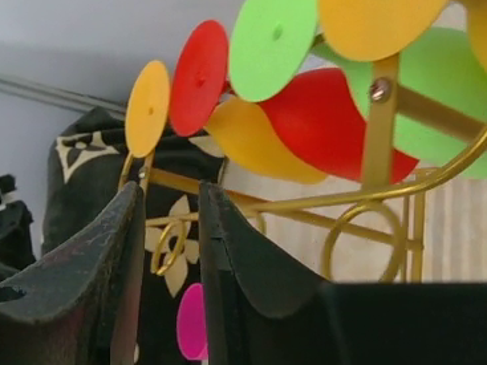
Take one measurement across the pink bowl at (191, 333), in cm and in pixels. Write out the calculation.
Real size ≈ 8.2 cm
Edges: (187, 288), (194, 360)
Size in the image = √((194 - 187)² + (360 - 288)²) = 72 px
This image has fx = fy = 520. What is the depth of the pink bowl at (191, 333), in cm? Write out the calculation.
Distance = focal length · real size / size in the image = 520 · 8.2 / 72 = 59.2 cm
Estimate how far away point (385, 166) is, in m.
0.176
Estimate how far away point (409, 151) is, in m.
0.308
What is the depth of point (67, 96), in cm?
110.1
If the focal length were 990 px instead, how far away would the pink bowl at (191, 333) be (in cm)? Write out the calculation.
Distance = focal length · real size / size in the image = 990 · 8.2 / 72 = 112.7 cm
